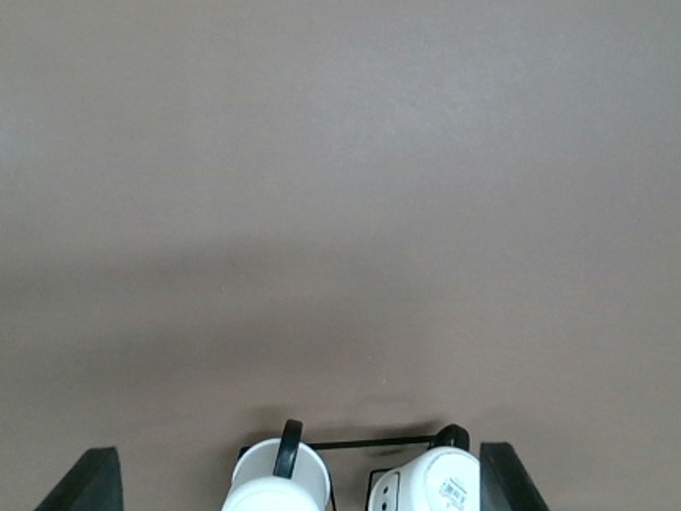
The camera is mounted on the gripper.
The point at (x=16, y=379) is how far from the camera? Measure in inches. 25.4
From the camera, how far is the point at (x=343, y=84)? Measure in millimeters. 594
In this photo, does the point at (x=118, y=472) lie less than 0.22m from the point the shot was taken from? Yes.
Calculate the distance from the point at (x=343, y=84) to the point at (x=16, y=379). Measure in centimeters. 46.0
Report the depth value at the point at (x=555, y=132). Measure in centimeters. 60.2
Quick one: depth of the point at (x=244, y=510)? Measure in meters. 0.517
